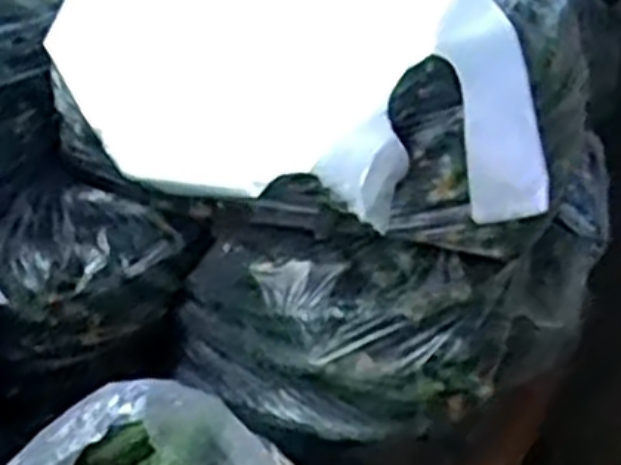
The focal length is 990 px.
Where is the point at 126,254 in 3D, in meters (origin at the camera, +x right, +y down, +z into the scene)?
(-0.181, 0.022, 0.982)

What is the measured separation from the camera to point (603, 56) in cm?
139.4

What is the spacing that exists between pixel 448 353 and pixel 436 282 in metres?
0.064

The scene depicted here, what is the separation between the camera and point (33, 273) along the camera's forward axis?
92.8cm

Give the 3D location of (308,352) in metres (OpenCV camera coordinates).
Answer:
(-0.002, 0.102, 0.850)

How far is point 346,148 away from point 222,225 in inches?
8.57

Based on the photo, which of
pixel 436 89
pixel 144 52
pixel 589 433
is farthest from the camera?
pixel 589 433

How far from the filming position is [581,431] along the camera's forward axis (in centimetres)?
113.1

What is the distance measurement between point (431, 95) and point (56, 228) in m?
0.416

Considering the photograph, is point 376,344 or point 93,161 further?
point 93,161

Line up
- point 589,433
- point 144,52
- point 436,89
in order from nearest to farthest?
point 436,89 → point 144,52 → point 589,433

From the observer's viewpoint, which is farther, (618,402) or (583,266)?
(618,402)

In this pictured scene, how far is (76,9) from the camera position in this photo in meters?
0.945

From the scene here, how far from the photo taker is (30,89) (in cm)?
99.1

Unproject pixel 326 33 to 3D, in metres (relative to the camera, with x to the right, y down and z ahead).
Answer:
(0.013, -0.172, 0.849)

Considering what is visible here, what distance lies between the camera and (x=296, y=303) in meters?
0.858

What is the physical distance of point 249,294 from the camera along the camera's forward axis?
897 millimetres

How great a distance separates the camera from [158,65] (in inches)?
35.54

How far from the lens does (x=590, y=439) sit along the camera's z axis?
1.129 m

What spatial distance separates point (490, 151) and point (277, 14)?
0.770 ft

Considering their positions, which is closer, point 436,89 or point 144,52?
point 436,89

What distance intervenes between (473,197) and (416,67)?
121 millimetres

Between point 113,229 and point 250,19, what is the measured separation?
254mm
